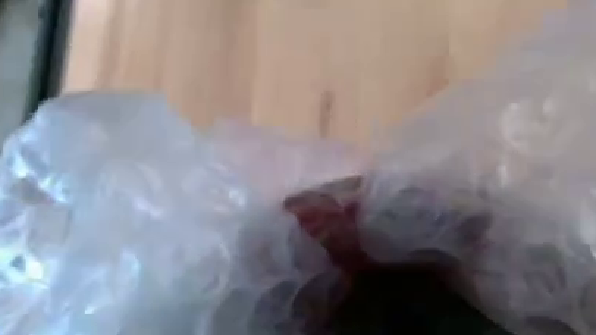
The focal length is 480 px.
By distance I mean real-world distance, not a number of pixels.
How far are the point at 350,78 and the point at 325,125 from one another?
0.023 meters

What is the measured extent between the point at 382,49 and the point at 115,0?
0.458 ft

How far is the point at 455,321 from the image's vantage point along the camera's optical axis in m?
0.070

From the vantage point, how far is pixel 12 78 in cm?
25.6

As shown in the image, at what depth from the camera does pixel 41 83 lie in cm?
25.0

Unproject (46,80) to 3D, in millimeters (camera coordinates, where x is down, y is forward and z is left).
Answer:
(-42, 250, 121)

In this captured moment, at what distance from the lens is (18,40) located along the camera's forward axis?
26.2 cm

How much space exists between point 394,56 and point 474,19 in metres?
0.037

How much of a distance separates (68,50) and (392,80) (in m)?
0.162

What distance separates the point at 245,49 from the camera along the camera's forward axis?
22.5cm

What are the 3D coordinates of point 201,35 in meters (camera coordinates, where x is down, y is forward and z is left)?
(-0.061, 0.234, 0.044)

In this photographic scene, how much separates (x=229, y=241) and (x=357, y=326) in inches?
1.66

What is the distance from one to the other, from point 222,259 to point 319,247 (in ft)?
0.067

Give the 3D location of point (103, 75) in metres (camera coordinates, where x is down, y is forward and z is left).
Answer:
(-0.043, 0.242, 0.091)

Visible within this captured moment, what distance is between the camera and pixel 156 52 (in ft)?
0.782

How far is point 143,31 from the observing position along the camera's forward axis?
0.244 m

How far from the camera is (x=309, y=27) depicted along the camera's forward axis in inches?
8.63

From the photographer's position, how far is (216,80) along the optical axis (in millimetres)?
224
